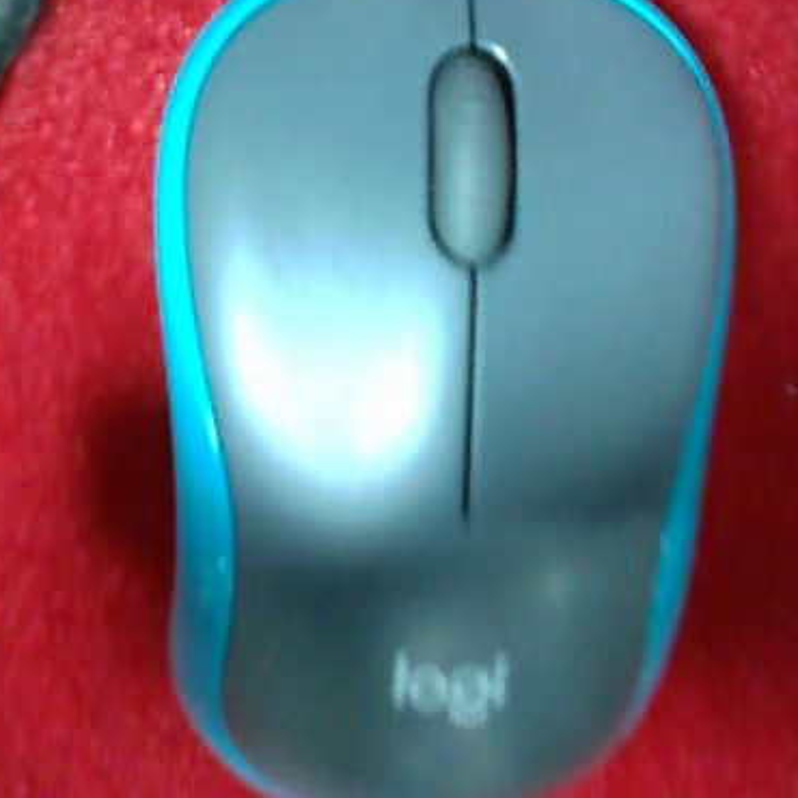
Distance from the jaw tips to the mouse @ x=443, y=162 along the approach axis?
5 millimetres.
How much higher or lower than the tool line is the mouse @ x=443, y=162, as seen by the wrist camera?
Up by 42 millimetres.
